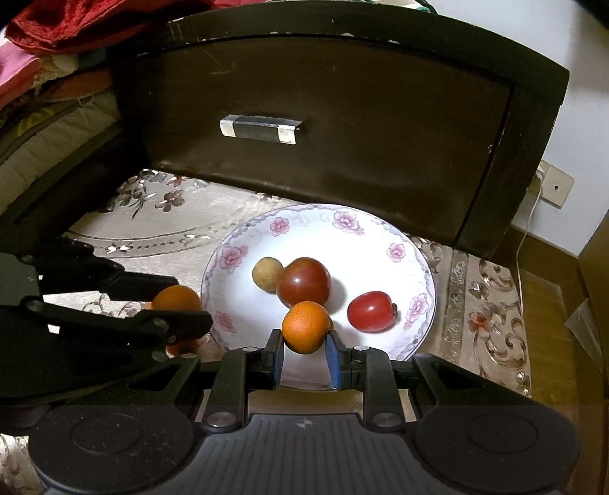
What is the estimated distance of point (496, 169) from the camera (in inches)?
7.85

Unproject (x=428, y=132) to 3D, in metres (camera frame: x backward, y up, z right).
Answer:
(-0.210, 0.119, 0.107)

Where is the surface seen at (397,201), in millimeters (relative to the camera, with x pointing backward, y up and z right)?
(-274, 69, 94)

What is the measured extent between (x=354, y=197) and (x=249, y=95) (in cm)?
15.8

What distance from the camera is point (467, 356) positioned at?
0.650 ft

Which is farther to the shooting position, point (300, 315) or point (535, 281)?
point (535, 281)

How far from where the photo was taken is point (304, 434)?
0.050 m

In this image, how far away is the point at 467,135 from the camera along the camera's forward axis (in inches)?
7.66

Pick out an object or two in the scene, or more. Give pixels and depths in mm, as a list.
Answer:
- tan round fruit (267, 274): 226 mm
- big dark-red tomato (303, 281): 202 mm
- red tomato (371, 311): 196 mm

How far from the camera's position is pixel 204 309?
193 millimetres

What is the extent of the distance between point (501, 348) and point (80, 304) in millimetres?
413

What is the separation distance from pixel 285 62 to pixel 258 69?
0.101 ft

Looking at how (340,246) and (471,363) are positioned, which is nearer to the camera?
(471,363)

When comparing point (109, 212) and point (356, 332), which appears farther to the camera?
point (109, 212)

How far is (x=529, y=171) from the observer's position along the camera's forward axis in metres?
0.183

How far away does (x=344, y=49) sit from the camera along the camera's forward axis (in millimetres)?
184

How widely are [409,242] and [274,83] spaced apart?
199 mm

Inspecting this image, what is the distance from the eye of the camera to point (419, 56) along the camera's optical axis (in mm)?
164
